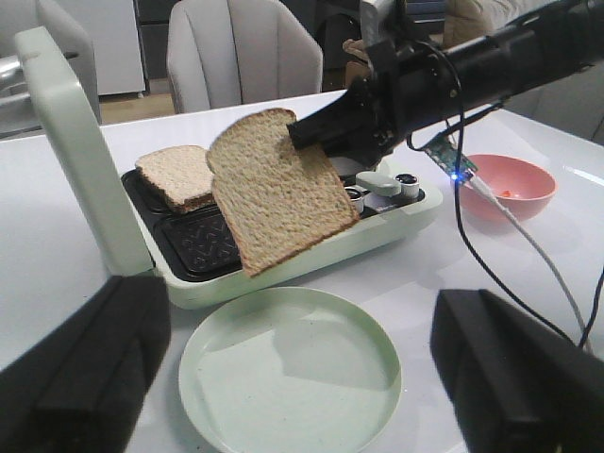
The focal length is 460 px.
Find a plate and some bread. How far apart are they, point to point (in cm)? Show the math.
Plate: at (290, 370), depth ≈ 39.9 cm
Bread: at (281, 198), depth ≈ 37.6 cm
Offset in the image plane ≈ 14.7 cm
Depth offset = 39.9 - 37.6 = 2.3 cm
Straight-line distance = √(offset in the image plane² + depth offset²) = √(14.7² + 2.3²) = 14.9 cm
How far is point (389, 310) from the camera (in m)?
0.474
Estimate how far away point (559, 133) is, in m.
0.908
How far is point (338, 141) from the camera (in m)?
0.380
